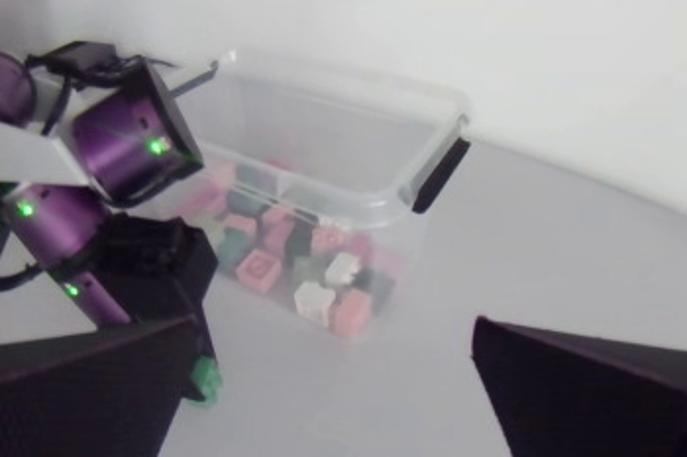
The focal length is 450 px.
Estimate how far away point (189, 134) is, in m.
0.224
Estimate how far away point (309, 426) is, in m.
0.318
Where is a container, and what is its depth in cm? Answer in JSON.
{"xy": [330, 142], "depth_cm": 45.8}
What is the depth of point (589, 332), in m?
0.377
